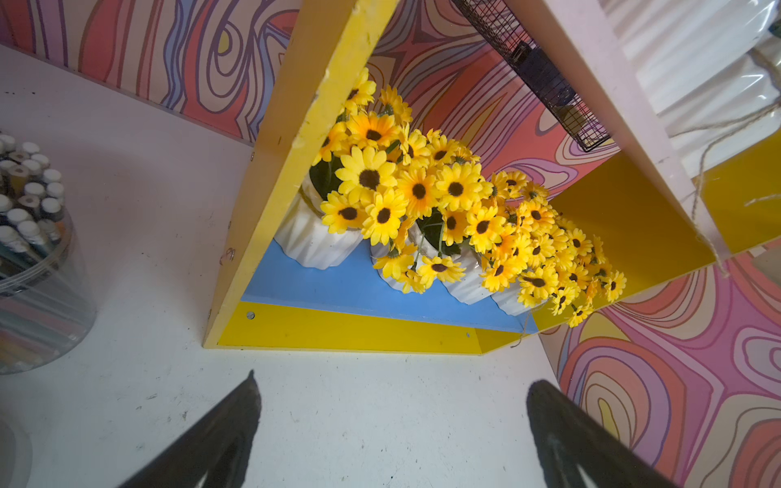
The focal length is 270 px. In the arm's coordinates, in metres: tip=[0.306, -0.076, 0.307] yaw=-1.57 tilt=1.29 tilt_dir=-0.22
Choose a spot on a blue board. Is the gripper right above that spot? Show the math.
Blue board: pixel (348, 288)
Where the gripper would land: (215, 470)
Error right in the picture ≈ 0.051 m
Error up in the picture ≈ 0.139 m
Picture right, in the arm's axes = (cos(yaw), sin(yaw)) = (cos(-1.57), sin(-1.57)) = (0.001, -1.000)
Picture up, in the arm's axes = (-sin(yaw), cos(yaw)) = (1.000, 0.001)
Move = error right * picture right + error up * picture up = 0.051 * (0.001, -1.000) + 0.139 * (1.000, 0.001) = (0.139, -0.051) m
New position = tip + move = (0.306, -0.076) + (0.139, -0.051) = (0.445, -0.127) m
Length of the move = sqrt(0.139^2 + (-0.051)^2) = 0.148 m
Lined up (within 0.02 m)? 0.148 >= 0.02, so no
